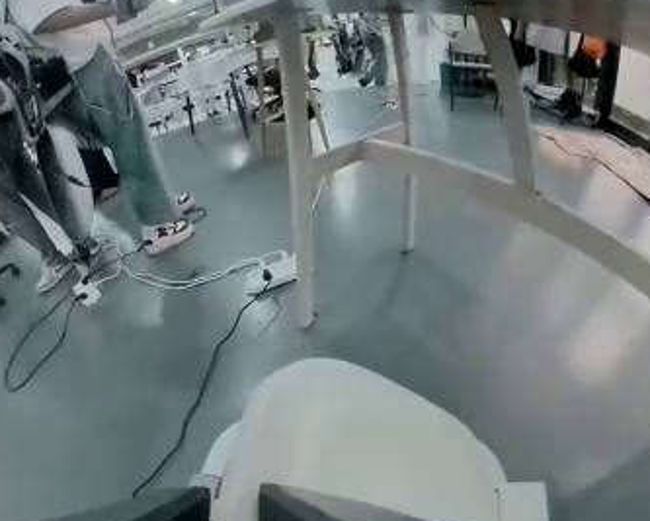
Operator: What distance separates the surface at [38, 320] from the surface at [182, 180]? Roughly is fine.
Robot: Around 55 inches, point to point.
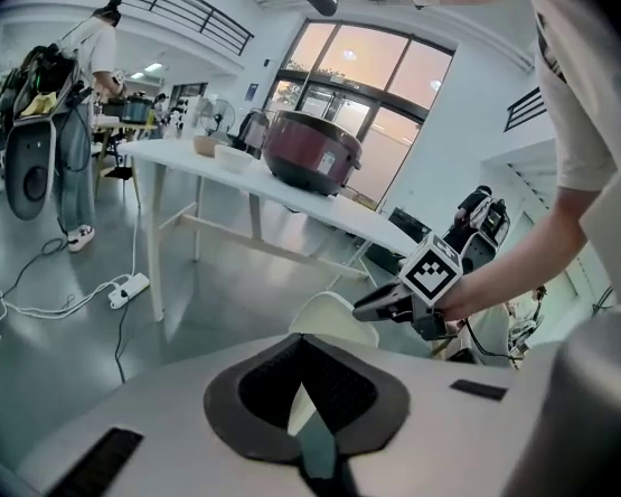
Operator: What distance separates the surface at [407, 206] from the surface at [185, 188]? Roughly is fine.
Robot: Around 137 inches, point to point.
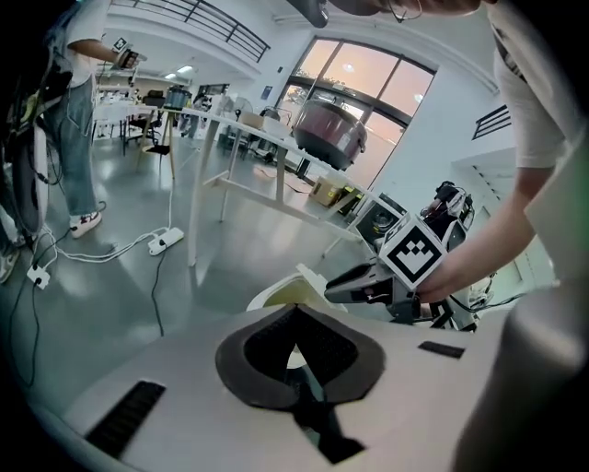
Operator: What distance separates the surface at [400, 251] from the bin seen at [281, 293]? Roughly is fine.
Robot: Around 14 inches, point to point.
